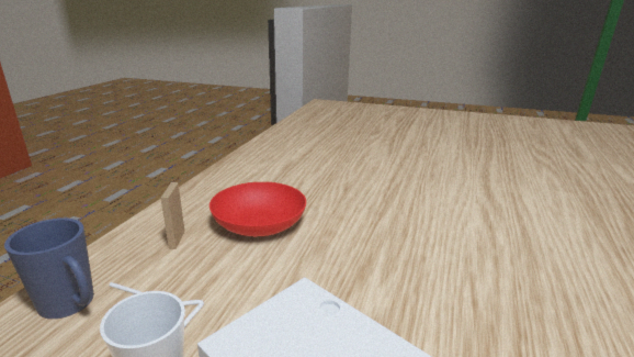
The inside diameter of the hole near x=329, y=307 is 22 mm.
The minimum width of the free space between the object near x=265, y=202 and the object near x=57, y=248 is 188 mm.
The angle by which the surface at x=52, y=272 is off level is 85°.
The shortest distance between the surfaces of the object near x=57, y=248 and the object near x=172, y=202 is 115 mm.
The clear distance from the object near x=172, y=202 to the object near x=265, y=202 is 44 mm.
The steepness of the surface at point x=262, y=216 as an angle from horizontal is 0°.
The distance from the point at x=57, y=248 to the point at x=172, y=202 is 184 mm.
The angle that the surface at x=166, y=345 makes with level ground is 83°.
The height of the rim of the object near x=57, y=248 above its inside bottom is 95 mm.
